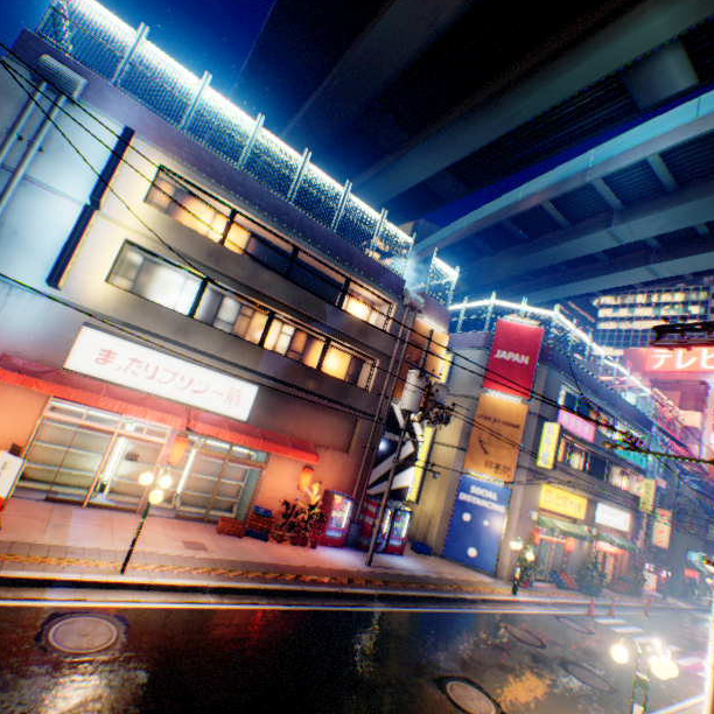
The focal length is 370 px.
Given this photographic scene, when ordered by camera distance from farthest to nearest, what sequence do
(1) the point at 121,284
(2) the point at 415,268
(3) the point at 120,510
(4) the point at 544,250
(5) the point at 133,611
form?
(2) the point at 415,268
(4) the point at 544,250
(1) the point at 121,284
(3) the point at 120,510
(5) the point at 133,611

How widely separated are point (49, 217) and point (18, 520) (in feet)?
27.8

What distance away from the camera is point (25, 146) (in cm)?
1074

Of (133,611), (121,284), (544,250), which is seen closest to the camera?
(133,611)

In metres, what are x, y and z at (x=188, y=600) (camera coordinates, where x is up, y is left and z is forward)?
(-5.62, 3.89, 8.52)

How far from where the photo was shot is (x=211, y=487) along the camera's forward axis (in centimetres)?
1531

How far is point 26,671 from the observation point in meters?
5.36

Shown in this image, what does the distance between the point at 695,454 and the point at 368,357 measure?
58045mm

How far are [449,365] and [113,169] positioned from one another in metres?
18.9

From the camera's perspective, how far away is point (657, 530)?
33.2 meters

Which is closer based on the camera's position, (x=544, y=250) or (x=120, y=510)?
(x=120, y=510)

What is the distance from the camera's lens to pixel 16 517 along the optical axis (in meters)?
9.41

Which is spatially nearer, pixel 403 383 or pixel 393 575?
pixel 393 575

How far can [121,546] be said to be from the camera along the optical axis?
31.6ft

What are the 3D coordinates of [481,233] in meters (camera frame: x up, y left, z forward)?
(10.91, -11.02, 33.42)

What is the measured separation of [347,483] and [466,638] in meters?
7.30

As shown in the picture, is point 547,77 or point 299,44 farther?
point 299,44

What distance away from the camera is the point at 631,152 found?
22605mm

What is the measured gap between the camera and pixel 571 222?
28.4 metres

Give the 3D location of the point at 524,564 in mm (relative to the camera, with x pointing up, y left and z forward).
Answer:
(-10662, -8589, 19227)

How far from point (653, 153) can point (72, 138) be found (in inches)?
1096

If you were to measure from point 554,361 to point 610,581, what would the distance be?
17.8 m

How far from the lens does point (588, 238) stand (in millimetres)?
27334
